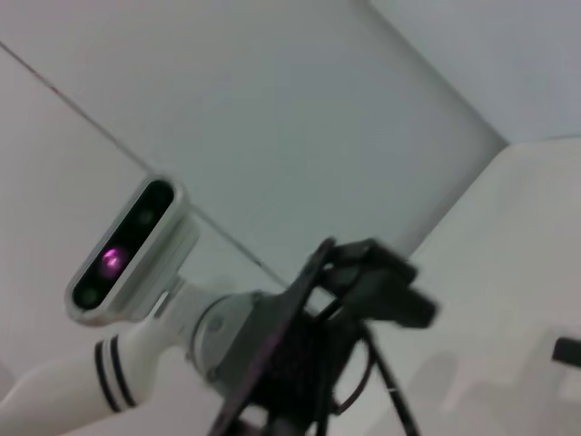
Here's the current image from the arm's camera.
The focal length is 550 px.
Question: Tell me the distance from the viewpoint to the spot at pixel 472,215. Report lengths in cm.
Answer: Around 72 cm.

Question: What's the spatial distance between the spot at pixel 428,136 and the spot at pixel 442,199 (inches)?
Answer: Around 3 in.

